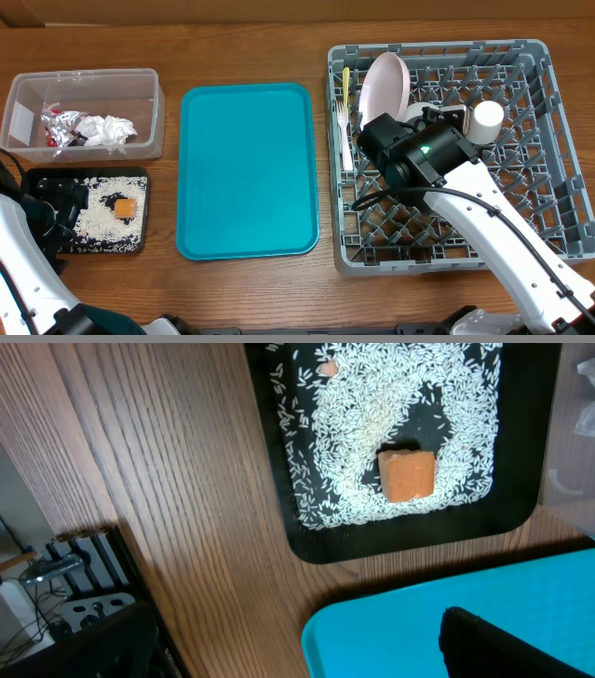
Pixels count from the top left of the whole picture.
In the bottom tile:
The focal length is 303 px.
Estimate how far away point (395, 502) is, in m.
0.236
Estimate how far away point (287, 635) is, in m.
0.319
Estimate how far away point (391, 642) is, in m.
0.326
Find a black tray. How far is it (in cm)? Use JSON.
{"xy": [307, 542], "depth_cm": 26.5}
